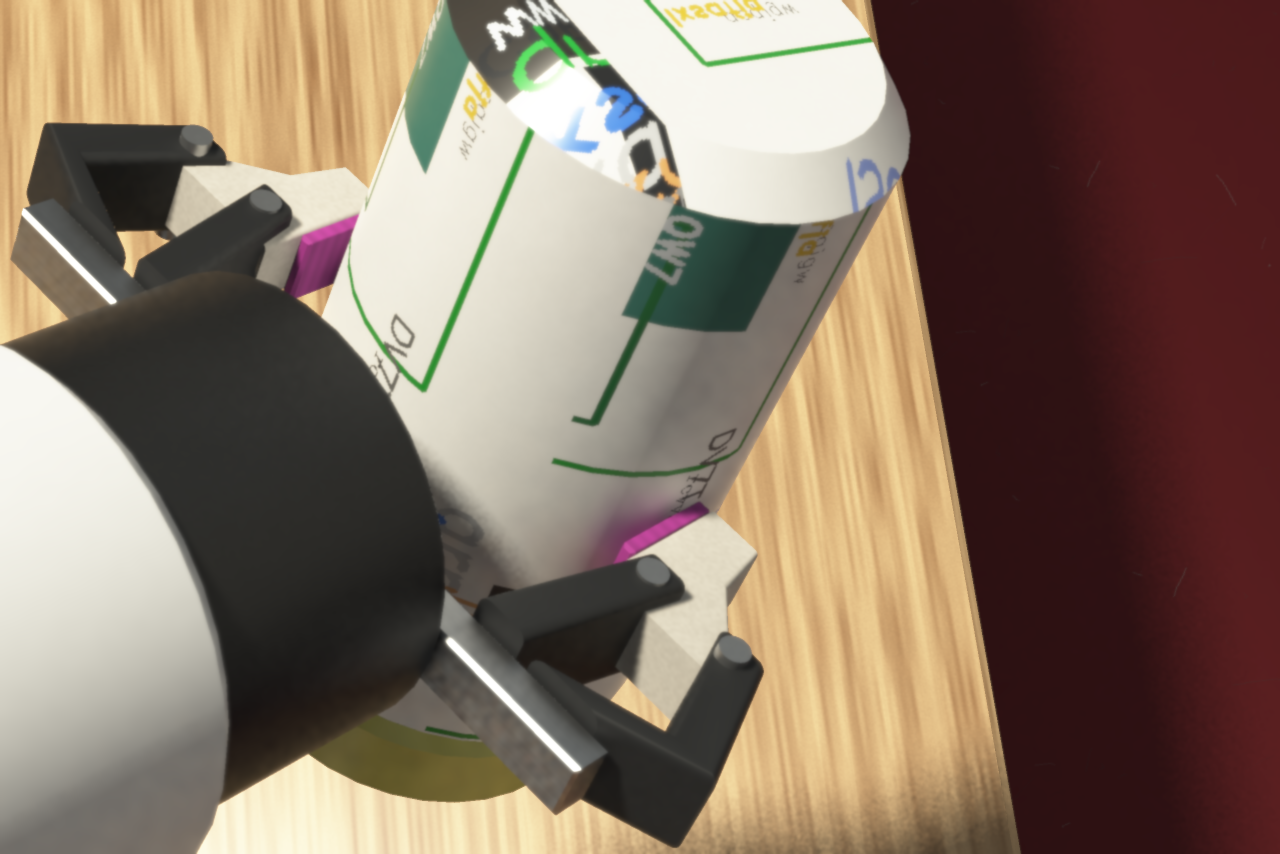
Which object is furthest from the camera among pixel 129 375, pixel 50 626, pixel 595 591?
pixel 595 591

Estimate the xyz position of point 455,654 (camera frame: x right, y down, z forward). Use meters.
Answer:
(-0.023, 0.028, 0.311)

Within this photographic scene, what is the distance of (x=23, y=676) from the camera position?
0.837 feet

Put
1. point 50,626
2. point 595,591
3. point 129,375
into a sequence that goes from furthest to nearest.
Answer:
point 595,591, point 129,375, point 50,626

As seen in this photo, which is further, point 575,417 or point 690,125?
point 575,417

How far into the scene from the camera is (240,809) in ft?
1.88

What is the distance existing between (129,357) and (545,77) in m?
0.06

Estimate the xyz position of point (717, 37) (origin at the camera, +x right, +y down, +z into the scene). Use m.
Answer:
(0.010, -0.049, 0.318)

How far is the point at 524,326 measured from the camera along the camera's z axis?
0.32 m

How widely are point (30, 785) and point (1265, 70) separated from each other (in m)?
1.21

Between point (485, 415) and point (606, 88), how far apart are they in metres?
0.05

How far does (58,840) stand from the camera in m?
0.26

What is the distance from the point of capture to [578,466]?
1.077ft

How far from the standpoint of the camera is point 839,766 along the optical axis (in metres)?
0.57

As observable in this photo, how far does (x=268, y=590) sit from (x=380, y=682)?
27 millimetres

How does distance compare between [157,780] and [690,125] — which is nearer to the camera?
[157,780]

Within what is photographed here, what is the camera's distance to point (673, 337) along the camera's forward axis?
31.4 centimetres

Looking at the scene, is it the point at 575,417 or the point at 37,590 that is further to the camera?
the point at 575,417

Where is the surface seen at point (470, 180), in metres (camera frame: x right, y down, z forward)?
(-0.021, -0.030, 0.310)

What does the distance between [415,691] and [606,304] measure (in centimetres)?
7.6

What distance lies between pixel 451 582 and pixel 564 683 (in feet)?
0.13

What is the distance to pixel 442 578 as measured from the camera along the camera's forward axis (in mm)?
306

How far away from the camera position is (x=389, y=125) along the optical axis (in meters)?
0.65
